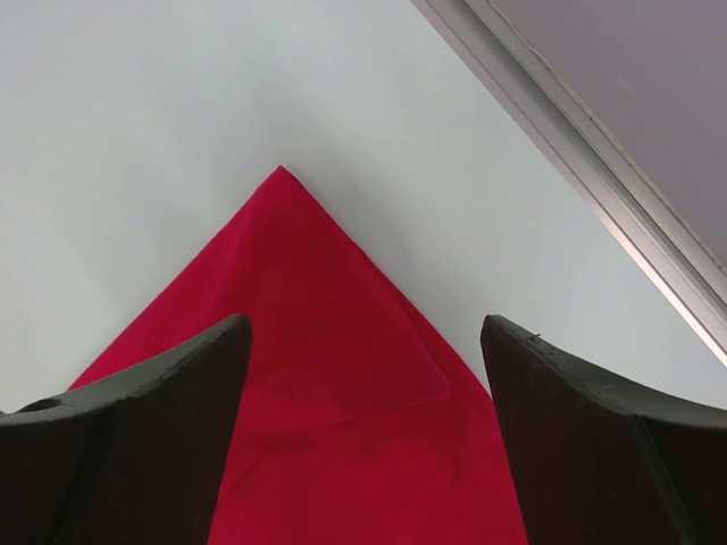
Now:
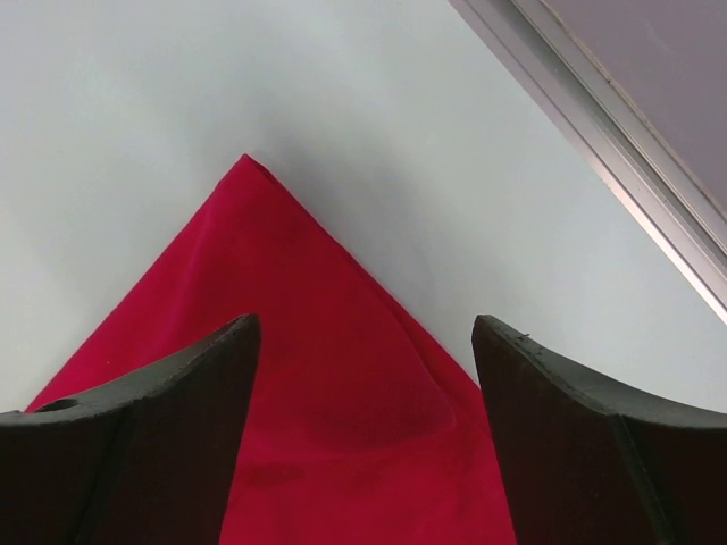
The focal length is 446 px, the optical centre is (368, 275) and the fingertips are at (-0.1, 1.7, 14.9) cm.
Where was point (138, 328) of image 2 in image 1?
[177, 313]
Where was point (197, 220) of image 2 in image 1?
[237, 219]
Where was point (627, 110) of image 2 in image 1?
[607, 143]
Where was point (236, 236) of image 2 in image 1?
[270, 233]
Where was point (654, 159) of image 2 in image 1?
[633, 187]
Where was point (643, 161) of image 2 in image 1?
[624, 189]
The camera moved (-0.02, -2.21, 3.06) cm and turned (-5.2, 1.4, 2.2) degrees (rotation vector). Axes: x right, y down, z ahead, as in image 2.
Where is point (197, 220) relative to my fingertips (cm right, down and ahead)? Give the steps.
In image 1: (237, 219)
Lens distortion: small
Corrected for the turn = (237, 219) rotated by (5.2, -1.4, -2.2) degrees = (220, 182)
Disparity in y = 182 - 220 = -38 px
Pixels from centre = 182 - 275 = -93 px
Depth = (focal length * move down - pixels from centre * move ahead) / disparity = (446 * (-2.21) - (-93) * 3.06) / (-38) = (-985.66 - (-284.58)) / (-38) = -701.08 / (-38) = 18.4 cm
Right of the camera = (x - centre x) * depth / focal length = (197 - 368) * 18.4 / 446 = -7.1 cm
Down from the camera = (y - centre y) * depth / focal length = (220 - 275) * 18.4 / 446 = -2.3 cm
Offset = (right, down, depth) - fingertips = (-7.1, -2.3, 18.4) - (-0.1, 1.7, 14.9) = (-7.0, -4.0, 3.5) cm
Is that point where the fingertips would close? no
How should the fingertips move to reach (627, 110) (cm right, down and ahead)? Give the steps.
In image 1: (607, 143)
Lens distortion: small
Corrected for the turn = (607, 143) rotated by (5.2, -1.4, -2.2) degrees = (595, 90)
Disparity in x = 595 - 627 = -32 px
Pixels from centre = 595 - 368 = 227 px
Depth = (focal length * move right - pixels from centre * move ahead) / disparity = (446 * (-0.02) - 227 * 3.06) / (-32) = (-8.92 - 694.62) / (-32) = -703.54 / (-32) = 22.0 cm
Right of the camera ~ 13.0 cm
Down from the camera ~ -8.3 cm
Offset = (right, down, depth) - fingertips = (13.0, -8.3, 22.0) - (-0.1, 1.7, 14.9) = (13.1, -10.0, 7.1) cm
Is that point where the fingertips would close? no
